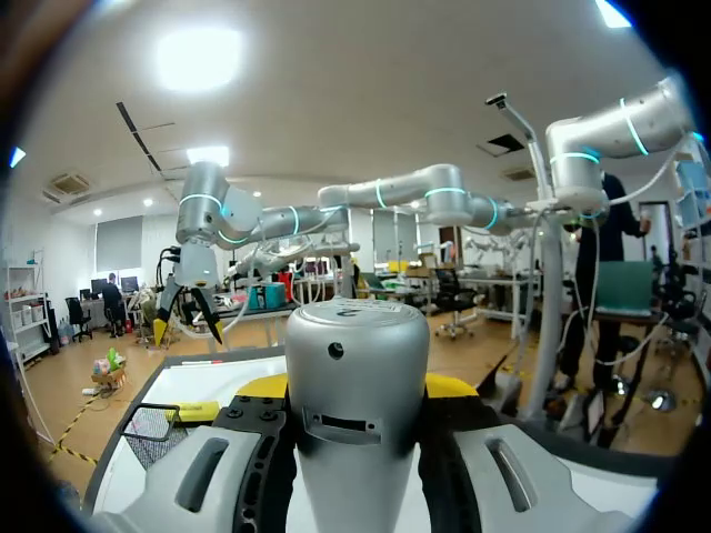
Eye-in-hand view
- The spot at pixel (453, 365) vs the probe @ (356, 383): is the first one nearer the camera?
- No
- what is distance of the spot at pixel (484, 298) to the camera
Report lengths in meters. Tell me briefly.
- Estimated at 3.5m.
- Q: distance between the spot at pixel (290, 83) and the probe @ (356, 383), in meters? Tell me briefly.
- About 2.3m.
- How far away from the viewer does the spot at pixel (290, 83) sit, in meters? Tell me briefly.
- Roughly 1.5m from the viewpoint.
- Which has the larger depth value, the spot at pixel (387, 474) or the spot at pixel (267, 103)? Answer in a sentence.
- The spot at pixel (267, 103) is the more distant one.
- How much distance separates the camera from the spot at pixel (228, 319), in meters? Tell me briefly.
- About 1.3m.
